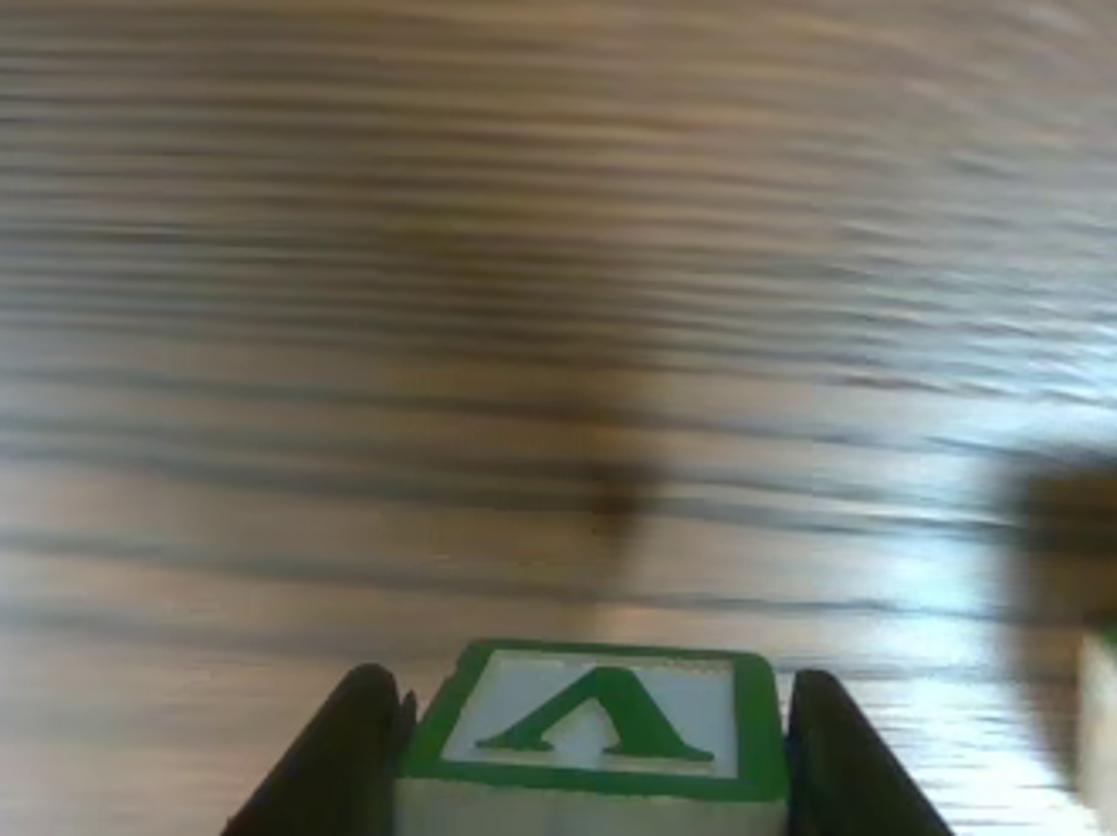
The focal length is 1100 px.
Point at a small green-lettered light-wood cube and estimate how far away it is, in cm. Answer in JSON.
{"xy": [590, 773], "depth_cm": 7.8}
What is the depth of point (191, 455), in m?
0.111
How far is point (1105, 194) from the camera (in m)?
0.103
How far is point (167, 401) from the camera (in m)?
0.108
